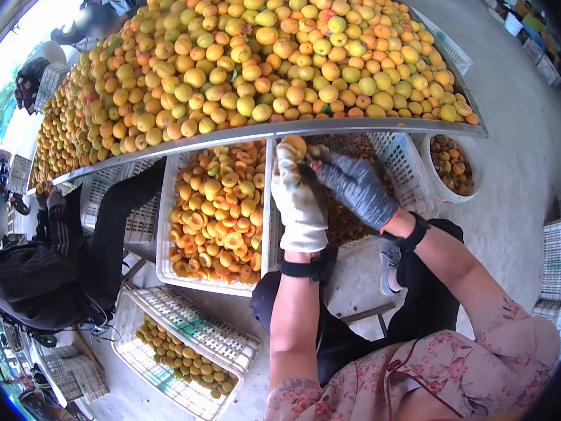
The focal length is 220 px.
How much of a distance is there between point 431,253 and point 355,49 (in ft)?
1.42

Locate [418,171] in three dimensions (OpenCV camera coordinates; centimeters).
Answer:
(39.9, -10.5, 52.0)

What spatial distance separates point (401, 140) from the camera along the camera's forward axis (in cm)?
54.1

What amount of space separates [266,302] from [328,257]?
0.414 ft

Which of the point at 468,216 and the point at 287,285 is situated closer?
the point at 287,285

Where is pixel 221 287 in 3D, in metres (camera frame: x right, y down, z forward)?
(-0.156, 0.208, 0.538)

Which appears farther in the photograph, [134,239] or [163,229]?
[134,239]

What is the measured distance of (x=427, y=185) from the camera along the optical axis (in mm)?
497

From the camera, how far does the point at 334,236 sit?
0.72 m

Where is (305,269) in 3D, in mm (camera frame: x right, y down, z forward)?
(34, 81, 288)

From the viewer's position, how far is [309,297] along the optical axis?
0.29 metres

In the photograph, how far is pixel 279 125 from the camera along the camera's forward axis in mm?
390

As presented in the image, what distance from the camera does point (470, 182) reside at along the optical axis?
495mm

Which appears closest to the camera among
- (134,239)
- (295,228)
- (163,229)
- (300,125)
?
(295,228)

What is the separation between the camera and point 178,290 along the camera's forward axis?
2.675 feet

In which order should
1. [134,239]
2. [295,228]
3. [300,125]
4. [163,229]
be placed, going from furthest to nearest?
[134,239]
[163,229]
[300,125]
[295,228]

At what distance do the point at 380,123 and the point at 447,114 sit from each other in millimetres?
184

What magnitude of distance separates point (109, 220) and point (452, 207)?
4.022 feet

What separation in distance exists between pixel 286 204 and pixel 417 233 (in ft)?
0.62

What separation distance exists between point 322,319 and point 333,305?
421mm

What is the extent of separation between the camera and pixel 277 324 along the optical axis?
295 mm

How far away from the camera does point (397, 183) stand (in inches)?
26.82

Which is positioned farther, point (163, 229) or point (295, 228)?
point (163, 229)
